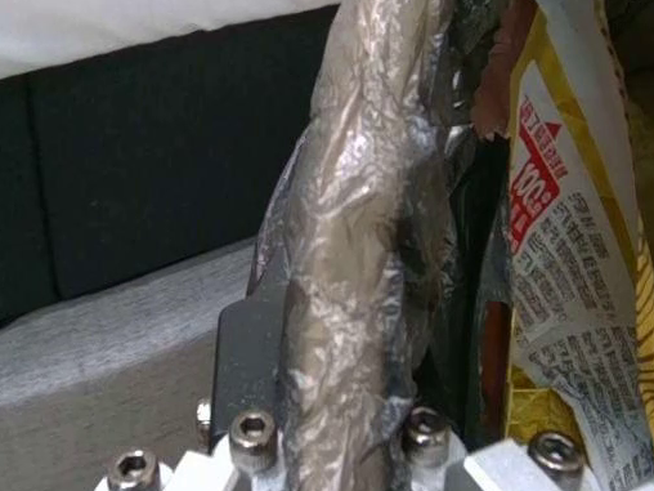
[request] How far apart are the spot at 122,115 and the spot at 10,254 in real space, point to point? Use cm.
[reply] 10.4 centimetres.
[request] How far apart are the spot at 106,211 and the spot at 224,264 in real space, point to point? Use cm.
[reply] 10.2 centimetres.
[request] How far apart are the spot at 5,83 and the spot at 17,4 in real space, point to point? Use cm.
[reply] 7.0 centimetres.
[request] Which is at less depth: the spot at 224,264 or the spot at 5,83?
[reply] The spot at 5,83.
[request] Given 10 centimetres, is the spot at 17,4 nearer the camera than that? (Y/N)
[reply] N.
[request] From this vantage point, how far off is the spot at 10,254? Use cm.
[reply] 38.9 centimetres.
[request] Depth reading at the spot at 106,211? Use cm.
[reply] 40.9 centimetres.
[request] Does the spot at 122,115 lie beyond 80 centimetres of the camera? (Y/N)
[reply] N.
